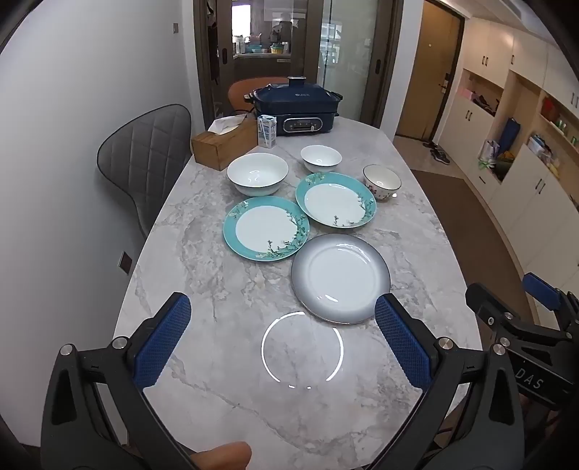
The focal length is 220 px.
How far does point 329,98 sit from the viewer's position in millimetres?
723

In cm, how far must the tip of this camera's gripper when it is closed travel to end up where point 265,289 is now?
29.5

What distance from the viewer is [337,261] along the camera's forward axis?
0.446 m

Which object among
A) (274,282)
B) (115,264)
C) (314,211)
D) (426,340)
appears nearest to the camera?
(426,340)

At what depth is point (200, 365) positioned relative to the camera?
0.312m

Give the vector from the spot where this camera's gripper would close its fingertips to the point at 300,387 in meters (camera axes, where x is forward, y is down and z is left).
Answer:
(0.168, 0.216, -0.028)

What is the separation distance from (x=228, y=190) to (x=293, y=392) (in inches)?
19.82

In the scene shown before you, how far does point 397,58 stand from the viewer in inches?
49.03

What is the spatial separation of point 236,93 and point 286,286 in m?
1.056

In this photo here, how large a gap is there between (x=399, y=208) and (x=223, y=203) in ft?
1.593

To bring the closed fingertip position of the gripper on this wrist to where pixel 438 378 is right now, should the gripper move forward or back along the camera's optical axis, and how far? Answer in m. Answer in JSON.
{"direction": "back", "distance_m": 0.083}

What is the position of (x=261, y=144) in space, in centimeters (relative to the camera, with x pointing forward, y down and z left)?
(74.5, -30.9, 7.5)

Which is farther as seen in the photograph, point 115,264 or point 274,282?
point 115,264

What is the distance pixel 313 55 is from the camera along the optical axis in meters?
1.337

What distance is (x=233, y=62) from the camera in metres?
1.367

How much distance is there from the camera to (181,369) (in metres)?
0.302

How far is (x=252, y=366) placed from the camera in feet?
1.048

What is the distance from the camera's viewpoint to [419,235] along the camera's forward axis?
0.514m

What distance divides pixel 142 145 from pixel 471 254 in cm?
235.0

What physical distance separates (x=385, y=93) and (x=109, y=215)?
2144mm

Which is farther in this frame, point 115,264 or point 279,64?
point 279,64

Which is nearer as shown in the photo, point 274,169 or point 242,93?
point 274,169

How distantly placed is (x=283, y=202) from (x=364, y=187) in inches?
8.91

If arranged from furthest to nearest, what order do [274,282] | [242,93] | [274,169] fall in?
[242,93], [274,169], [274,282]

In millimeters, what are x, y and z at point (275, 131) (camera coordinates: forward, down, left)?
(714, -345, 24)

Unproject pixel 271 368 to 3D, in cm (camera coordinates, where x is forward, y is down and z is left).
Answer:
(31.9, 22.3, 1.9)

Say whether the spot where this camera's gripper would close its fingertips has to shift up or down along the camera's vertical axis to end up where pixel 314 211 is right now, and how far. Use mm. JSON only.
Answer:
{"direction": "up", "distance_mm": 85}
